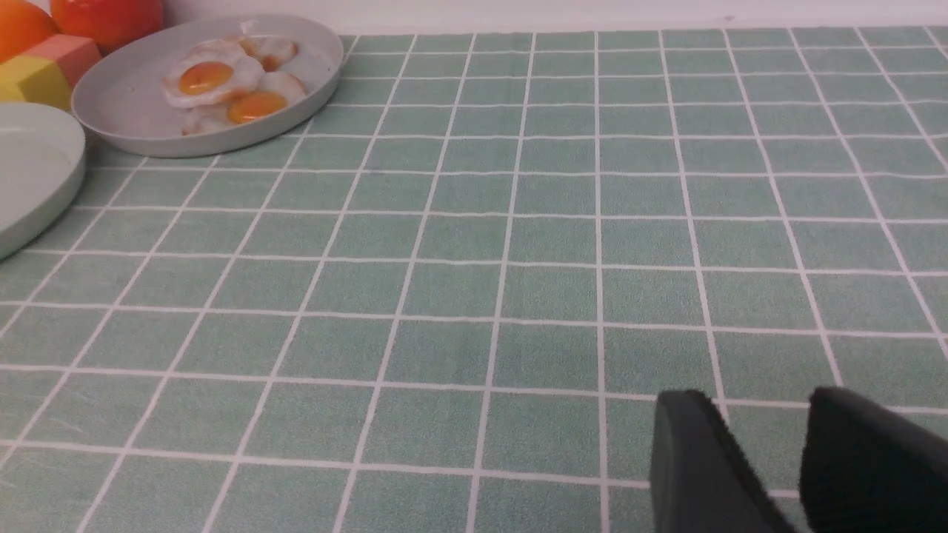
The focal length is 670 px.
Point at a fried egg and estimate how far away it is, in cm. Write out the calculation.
Location: (218, 72)
Endpoints: (162, 83), (259, 62)
Apparent size = √((259 − 162)² + (83 − 62)²) = 99 px
True size ≈ 7.2 cm
Depth = focal length × true size / apparent size = 670 × 7.2 / 99 = 48.7 cm
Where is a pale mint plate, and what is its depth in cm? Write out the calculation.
Location: (123, 109)
Endpoints: (82, 123), (343, 48)
Apparent size = √((343 − 82)² + (123 − 48)²) = 272 px
True size ≈ 18.9 cm
Depth = focal length × true size / apparent size = 670 × 18.9 / 272 = 46.6 cm
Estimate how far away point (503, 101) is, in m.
0.472
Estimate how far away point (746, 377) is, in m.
0.287
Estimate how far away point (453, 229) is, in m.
0.373
